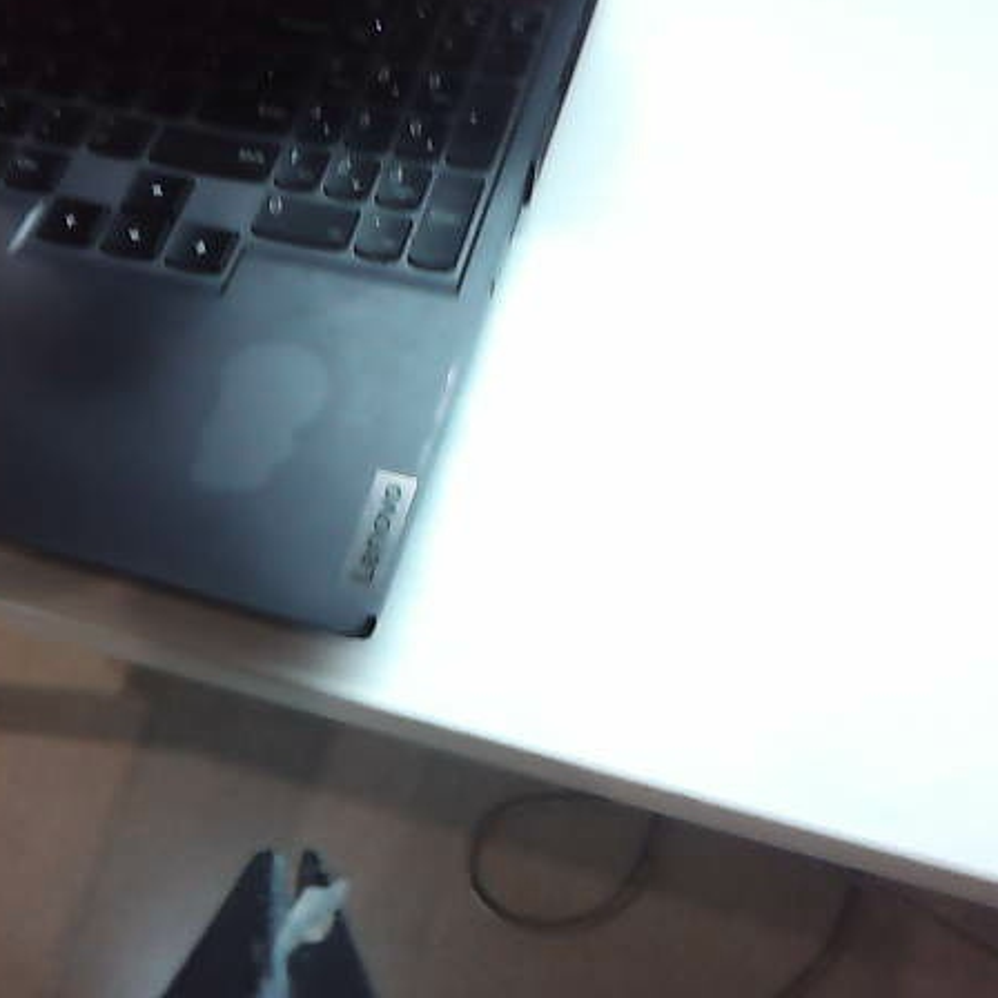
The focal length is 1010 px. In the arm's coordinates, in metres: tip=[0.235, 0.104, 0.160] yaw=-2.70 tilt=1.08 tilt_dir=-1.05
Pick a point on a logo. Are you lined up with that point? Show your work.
Logo: at (390, 497)
Where the gripper would land, going straight down: (426, 965)
Gap right in the image ≈ -0.007 m
Gap up in the image ≈ 0.098 m
Image right, in the arm's axes = (cos(yaw), sin(yaw)) = (cos(-2.70), sin(-2.70)) = (-0.904, -0.427)
Image up, in the arm's axes = (-sin(yaw), cos(yaw)) = (0.427, -0.904)
Move = gap right × image right + gap up × image up = -0.007 × (-0.904, -0.427) + 0.098 × (0.427, -0.904) = (0.048, -0.086) m
Target = tip + move = (0.235, 0.104) + (0.048, -0.086) = (0.283, 0.018) m
Distance to move = √(0.048² + (-0.086)²) = 0.098 m
Lined up (within 0.02 m)? 0.098 ≥ 0.02, so no
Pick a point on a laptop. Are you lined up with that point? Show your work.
Laptop: at (83, 246)
Where the gripper would land, going straight down: (426, 965)
Gap right in the image ≈ -0.096 m
Gap up in the image ≈ 0.181 m
Image right, in the arm's axes = (cos(yaw), sin(yaw)) = (cos(-2.70), sin(-2.70)) = (-0.904, -0.427)
Image up, in the arm's axes = (-sin(yaw), cos(yaw)) = (0.427, -0.904)
Move = gap right × image right + gap up × image up = -0.096 × (-0.904, -0.427) + 0.181 × (0.427, -0.904) = (0.164, -0.123) m
Target = tip + move = (0.235, 0.104) + (0.164, -0.123) = (0.399, -0.019) m
Distance to move = √(0.164² + (-0.123)²) = 0.205 m
Lined up (within 0.02 m)? 0.205 ≥ 0.02, so no
